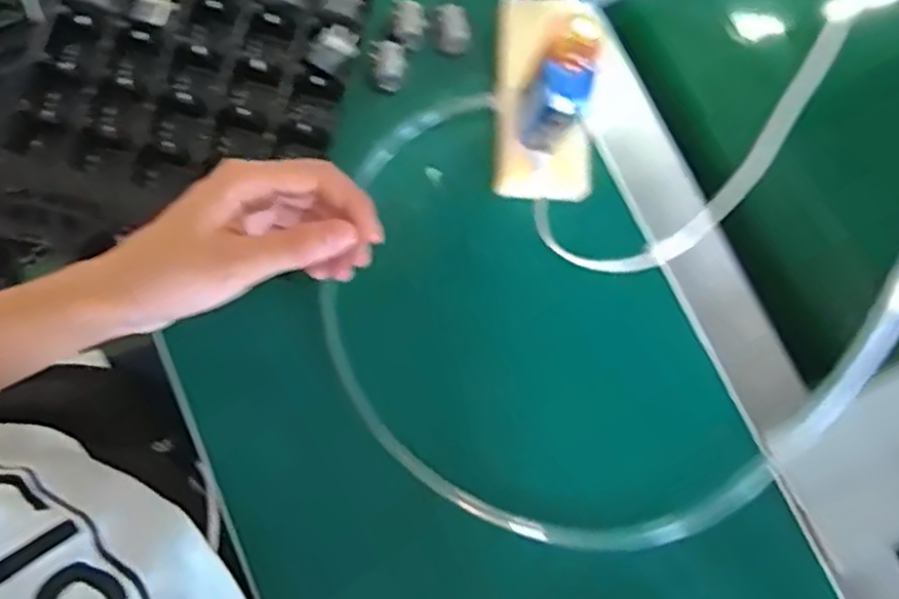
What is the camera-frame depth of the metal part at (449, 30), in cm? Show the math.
Opposite edges: (452, 3), (452, 57)
True size across the view ≈ 3.4 cm
Apparent size = 57 - 3 = 54 px
Focal length ≈ 760 px
Depth = focal length × true size / apparent size = 760 × 3.4 / 54 = 47.9 cm
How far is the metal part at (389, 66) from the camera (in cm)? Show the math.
Opposite edges: (388, 39), (388, 94)
True size across the view ≈ 3.4 cm
Apparent size = 94 - 39 = 55 px
Depth = focal length × true size / apparent size = 760 × 3.4 / 55 = 47.0 cm
